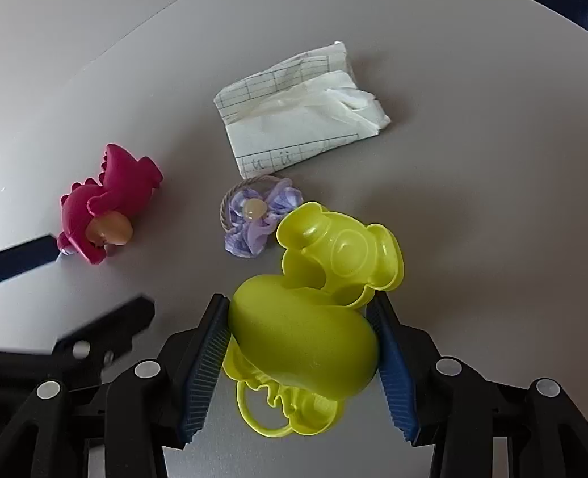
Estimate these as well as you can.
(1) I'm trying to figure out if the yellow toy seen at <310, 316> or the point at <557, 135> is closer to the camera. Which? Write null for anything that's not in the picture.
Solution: yellow toy seen at <310, 316>
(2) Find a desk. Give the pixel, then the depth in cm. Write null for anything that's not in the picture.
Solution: <497, 185>, 14.2 cm
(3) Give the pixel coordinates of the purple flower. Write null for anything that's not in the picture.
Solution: <256, 217>
